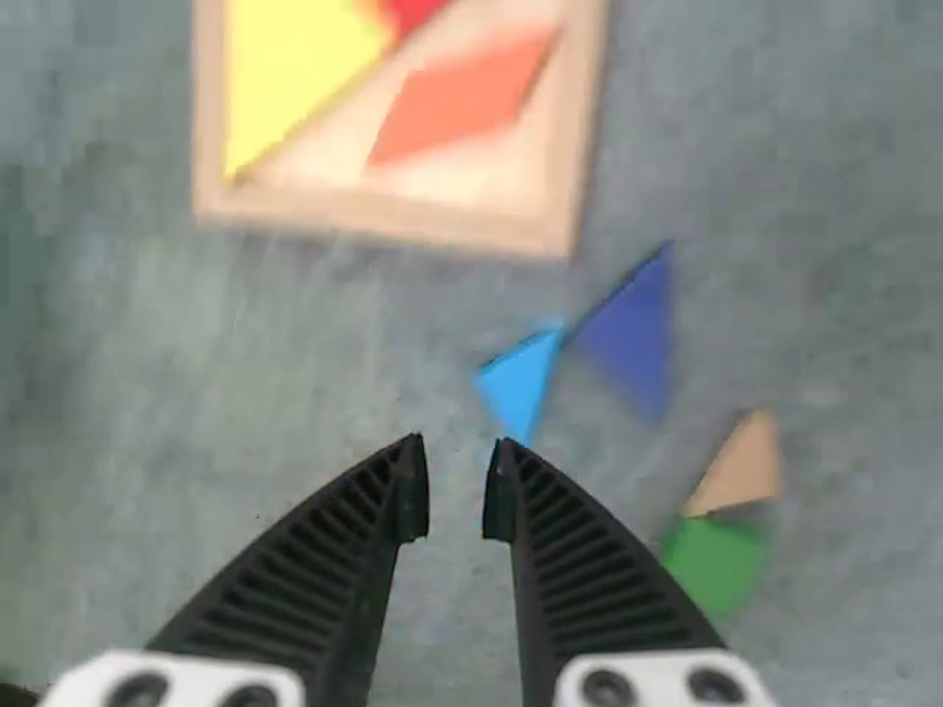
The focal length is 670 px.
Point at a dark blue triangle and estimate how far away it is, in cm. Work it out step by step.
Pixel: (632, 336)
Opposite edges: (576, 332), (669, 332)
Span in the image = 669 - 576 = 93 px
Real span ~ 3.2 cm
Depth = focal length * real span / span in the image = 670 * 3.2 / 93 = 23.1 cm
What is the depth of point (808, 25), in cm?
21.5
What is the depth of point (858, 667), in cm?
27.3
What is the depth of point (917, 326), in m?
0.239
